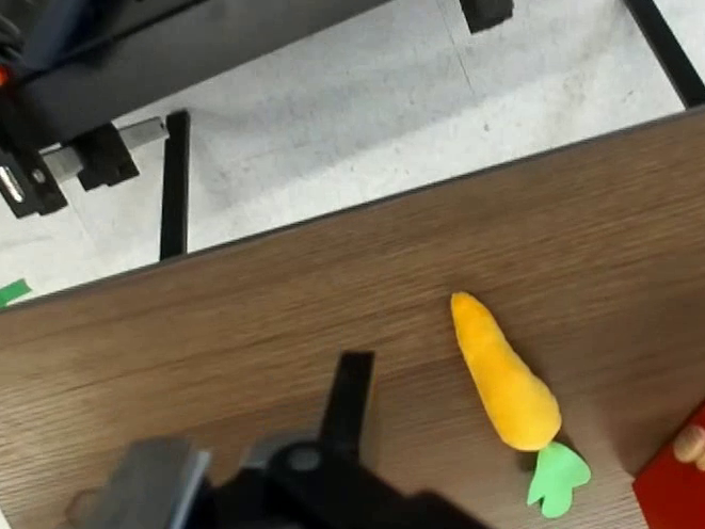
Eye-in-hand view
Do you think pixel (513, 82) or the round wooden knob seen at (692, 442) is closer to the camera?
the round wooden knob seen at (692, 442)
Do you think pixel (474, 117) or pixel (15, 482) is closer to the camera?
pixel (15, 482)
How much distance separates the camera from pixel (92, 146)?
50.7 cm
